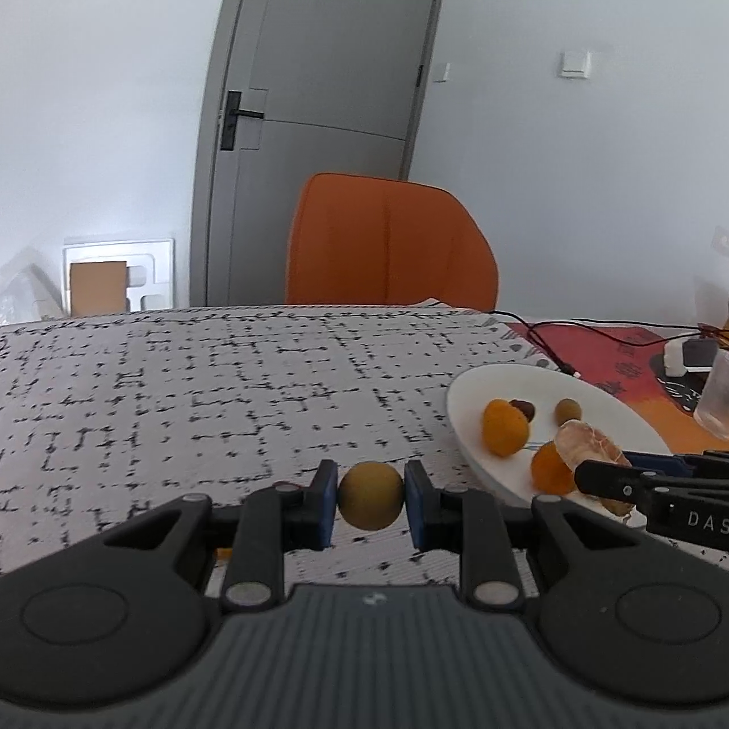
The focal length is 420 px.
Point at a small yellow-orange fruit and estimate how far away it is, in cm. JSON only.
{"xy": [505, 427], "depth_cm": 30.4}
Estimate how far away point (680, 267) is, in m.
0.728
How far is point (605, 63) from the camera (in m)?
0.768
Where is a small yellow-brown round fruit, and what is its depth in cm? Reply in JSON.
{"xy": [369, 496], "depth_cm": 12.7}
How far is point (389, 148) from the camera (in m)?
1.637
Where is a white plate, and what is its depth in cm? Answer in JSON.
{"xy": [489, 376], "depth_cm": 37.0}
